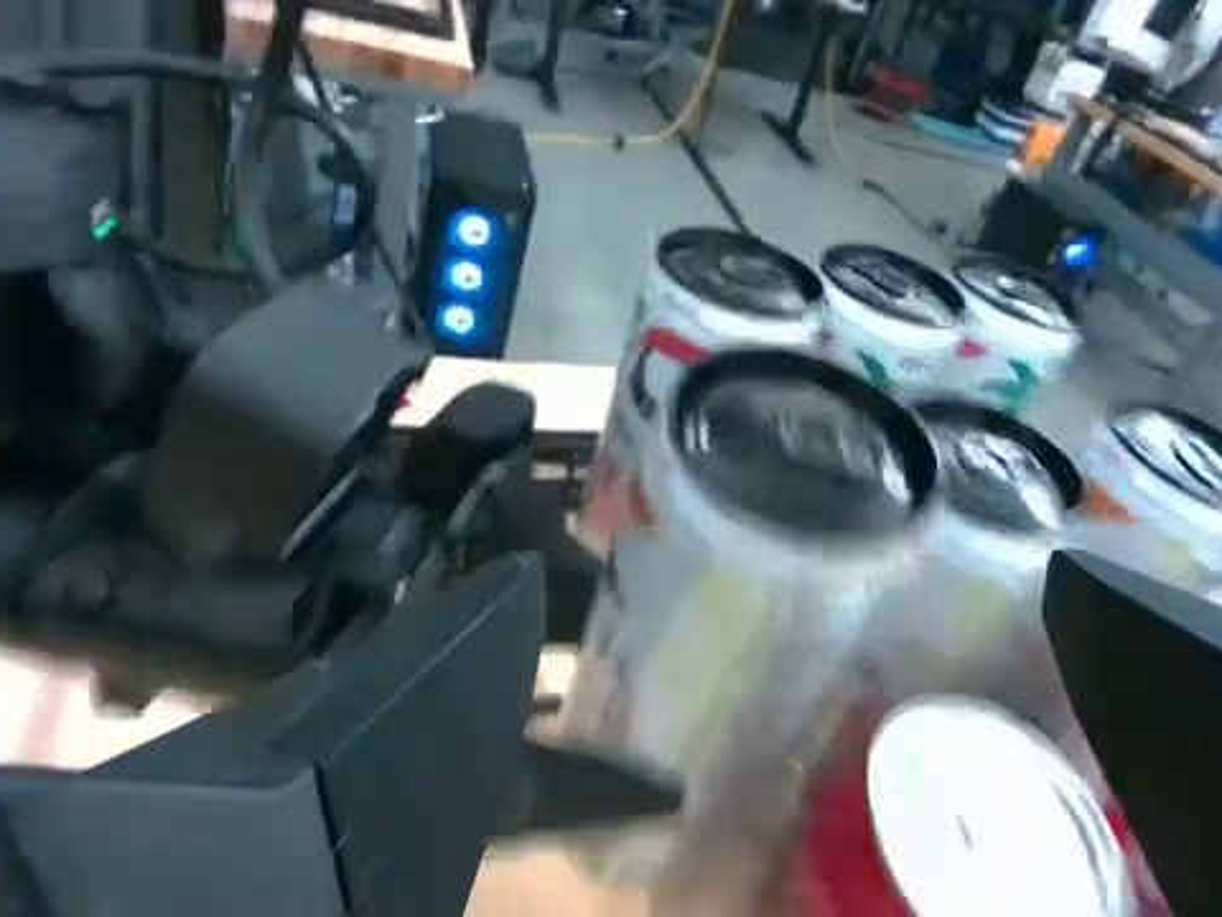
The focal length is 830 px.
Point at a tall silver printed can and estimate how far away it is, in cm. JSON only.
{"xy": [767, 556], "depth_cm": 14.9}
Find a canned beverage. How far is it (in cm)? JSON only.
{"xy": [897, 306], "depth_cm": 27.6}
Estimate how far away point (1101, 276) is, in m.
3.46
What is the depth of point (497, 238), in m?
1.93
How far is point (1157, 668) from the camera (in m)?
0.08
